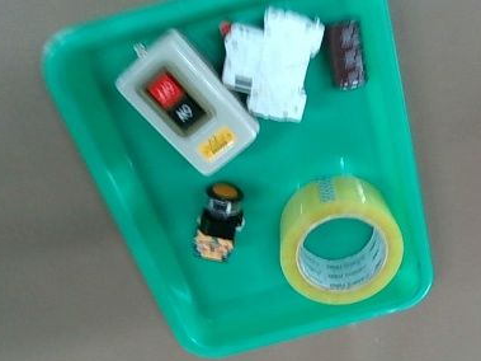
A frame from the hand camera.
Operator: Which is bigger in real life, the green tray at (235, 305) or the tape?
Robot: the green tray
Operator: Work out the camera-relative left/right, up/down and forward/back move that takes the tape at (333, 280) to the spot where the green tray at (235, 305) is. Measure in millimeters. A rough figure will do.
Robot: 100 millimetres left, then 33 millimetres down, then 46 millimetres forward
